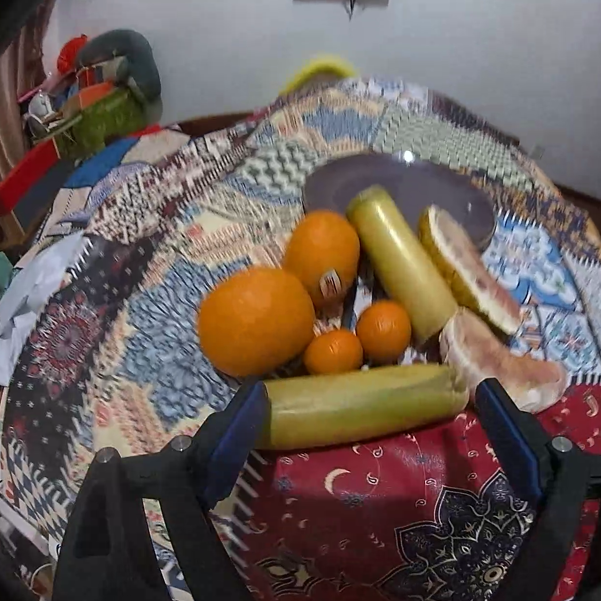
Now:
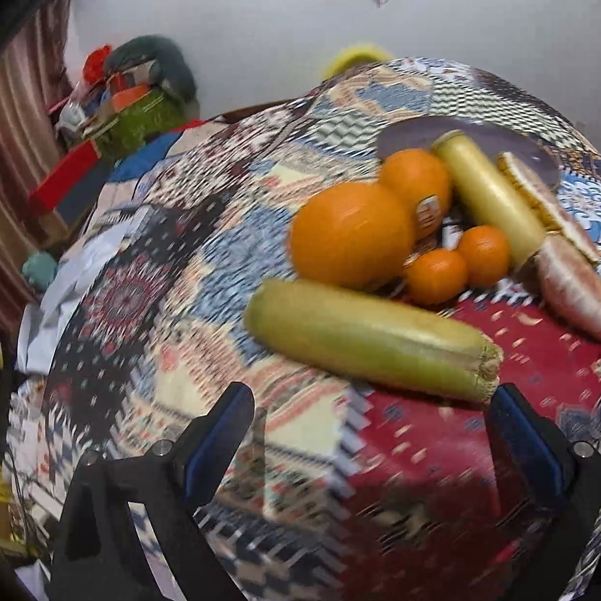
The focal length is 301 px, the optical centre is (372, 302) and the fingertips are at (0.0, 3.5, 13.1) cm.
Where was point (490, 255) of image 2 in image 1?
[388, 335]
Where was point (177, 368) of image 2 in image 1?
[109, 424]
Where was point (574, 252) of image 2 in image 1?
[484, 328]
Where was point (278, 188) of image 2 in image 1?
[198, 241]
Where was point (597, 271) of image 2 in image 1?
[513, 340]
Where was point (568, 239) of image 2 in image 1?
[480, 313]
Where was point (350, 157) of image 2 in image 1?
[278, 201]
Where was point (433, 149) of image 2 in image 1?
[349, 212]
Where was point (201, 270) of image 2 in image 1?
[127, 329]
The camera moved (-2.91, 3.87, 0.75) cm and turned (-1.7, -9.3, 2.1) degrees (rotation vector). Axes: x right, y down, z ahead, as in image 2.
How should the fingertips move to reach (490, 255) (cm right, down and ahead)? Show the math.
Same point in image 1: (388, 335)
Lens distortion: small
Corrected for the turn = (388, 335) rotated by (1.7, 9.3, -2.1) degrees = (439, 325)
Shift in y = 325 - 255 = 70 px
Pixels from centre = 325 - 302 = 23 px
Depth = (focal length * move down - pixels from centre * move ahead) / shift = (301 * 3.87 - 23 * 0.75) / 70 = (1164.87 - 17.25) / 70 = 1147.62 / 70 = 16.4 cm
Right of the camera ~ 6.8 cm
Down from the camera ~ -2.7 cm
From the fingertips = (right, down, depth) - fingertips = (6.8, -2.7, 16.4) - (0.0, 3.5, 13.1) = (6.8, -6.2, 3.3) cm
If I closed now, would that point be between the fingertips? no
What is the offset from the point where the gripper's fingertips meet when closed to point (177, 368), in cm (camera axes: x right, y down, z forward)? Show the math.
Same point in image 1: (109, 424)
Lens distortion: too large to triangulate
Depth ~ 13.5 cm
Right of the camera ~ -10.6 cm
Down from the camera ~ 3.6 cm
From the fingertips = (right, down, depth) - fingertips = (-10.6, 3.6, 13.5) - (0.0, 3.5, 13.1) = (-10.6, 0.1, 0.4) cm
If I closed now, would that point be between the fingertips? no
